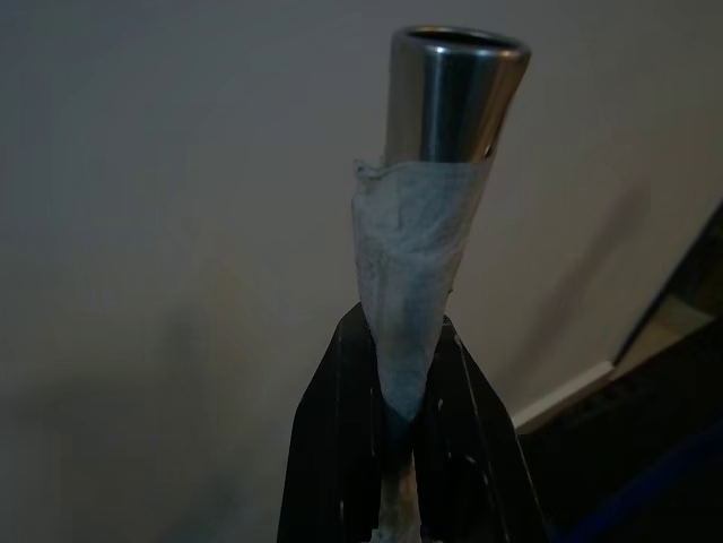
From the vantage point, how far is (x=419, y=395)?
7.3 cm

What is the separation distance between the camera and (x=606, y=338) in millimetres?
769

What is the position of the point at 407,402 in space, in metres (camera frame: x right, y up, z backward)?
(0.008, -0.020, -0.073)

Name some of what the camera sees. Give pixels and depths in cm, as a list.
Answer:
- taped handle [421, 239]: 6.2 cm

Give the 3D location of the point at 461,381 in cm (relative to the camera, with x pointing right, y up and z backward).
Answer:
(1.7, -1.7, -7.4)

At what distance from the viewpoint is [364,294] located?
0.226 ft

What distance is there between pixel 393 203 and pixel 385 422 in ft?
0.120

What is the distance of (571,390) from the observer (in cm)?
76.9

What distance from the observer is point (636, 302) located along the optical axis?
754 mm

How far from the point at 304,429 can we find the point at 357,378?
11 millimetres

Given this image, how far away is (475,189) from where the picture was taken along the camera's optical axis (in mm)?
61

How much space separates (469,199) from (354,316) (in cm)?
3.3

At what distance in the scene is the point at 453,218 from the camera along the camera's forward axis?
61 mm

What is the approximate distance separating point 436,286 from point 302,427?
0.030 m

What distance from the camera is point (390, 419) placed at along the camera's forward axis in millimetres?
74
